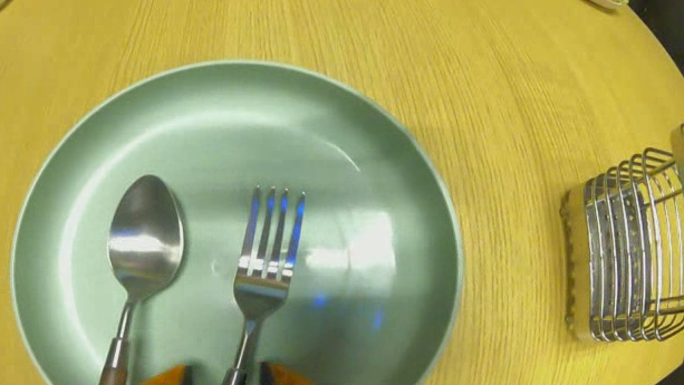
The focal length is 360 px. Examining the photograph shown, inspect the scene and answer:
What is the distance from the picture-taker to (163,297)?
5.67 inches

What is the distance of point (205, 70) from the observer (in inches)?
6.19

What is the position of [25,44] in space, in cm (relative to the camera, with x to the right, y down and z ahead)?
(-25.3, -16.2, 19.3)

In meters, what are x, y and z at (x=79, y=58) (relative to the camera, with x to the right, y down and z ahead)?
(-0.177, -0.120, 0.191)

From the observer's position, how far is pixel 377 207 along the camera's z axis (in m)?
0.17

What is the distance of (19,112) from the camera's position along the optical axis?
0.17 m

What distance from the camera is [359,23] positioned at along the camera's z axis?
0.23 m

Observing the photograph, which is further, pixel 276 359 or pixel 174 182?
pixel 174 182

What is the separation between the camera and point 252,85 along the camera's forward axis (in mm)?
169

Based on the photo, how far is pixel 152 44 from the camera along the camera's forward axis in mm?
202

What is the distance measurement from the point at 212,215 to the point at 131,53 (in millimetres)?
152

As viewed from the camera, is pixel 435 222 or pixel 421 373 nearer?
pixel 421 373

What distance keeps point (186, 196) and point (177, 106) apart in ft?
0.18

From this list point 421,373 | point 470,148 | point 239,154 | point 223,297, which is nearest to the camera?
point 421,373

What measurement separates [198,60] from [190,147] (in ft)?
0.26

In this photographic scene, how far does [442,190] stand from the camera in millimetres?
154

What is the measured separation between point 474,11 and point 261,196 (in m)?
0.26
